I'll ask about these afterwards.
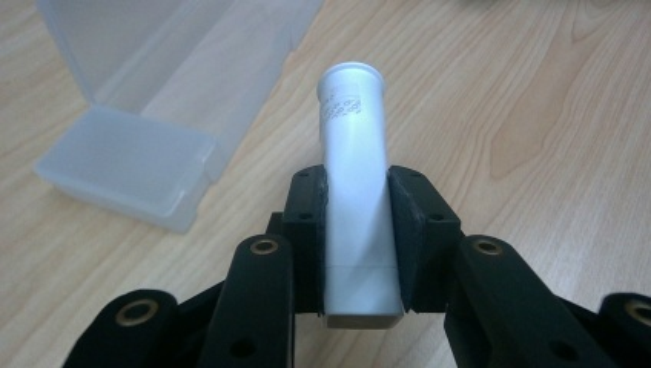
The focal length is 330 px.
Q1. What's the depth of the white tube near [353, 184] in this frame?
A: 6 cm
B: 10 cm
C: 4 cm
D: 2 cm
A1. B

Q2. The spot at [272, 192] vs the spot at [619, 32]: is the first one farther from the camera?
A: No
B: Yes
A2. A

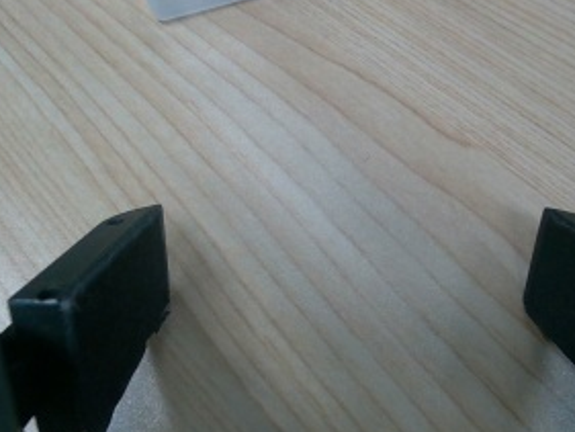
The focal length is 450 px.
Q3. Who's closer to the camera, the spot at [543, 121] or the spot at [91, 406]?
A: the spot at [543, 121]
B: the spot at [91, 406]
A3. B

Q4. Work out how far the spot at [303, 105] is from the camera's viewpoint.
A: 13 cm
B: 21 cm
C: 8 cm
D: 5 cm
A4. A

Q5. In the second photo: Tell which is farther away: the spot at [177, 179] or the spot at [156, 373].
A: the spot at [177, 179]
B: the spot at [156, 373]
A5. A

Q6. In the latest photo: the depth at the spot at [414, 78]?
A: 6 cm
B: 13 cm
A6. B

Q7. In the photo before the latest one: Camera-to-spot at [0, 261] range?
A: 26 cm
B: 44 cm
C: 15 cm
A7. C

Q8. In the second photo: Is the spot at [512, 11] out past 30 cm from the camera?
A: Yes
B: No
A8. B

